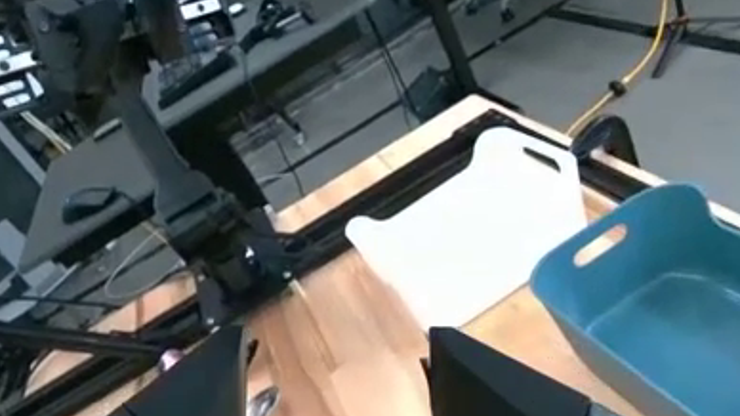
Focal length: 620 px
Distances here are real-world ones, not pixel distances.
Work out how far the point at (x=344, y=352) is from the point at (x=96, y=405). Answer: 0.336 m.
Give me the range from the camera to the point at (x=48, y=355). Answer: 0.838 m.
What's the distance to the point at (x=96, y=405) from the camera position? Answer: 0.704 m.
